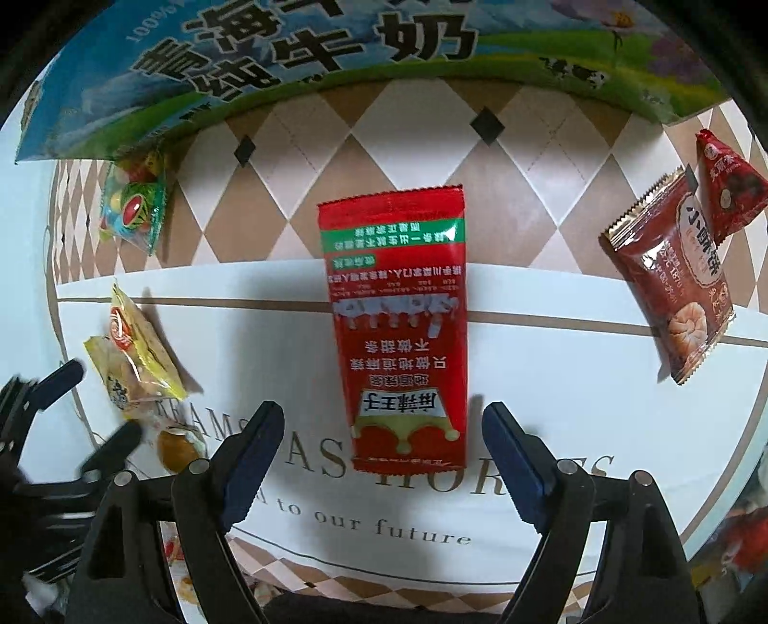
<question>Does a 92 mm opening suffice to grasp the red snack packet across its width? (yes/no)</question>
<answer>yes</answer>
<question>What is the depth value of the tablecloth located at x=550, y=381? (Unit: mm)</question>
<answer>130</answer>
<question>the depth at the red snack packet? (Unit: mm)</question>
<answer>124</answer>
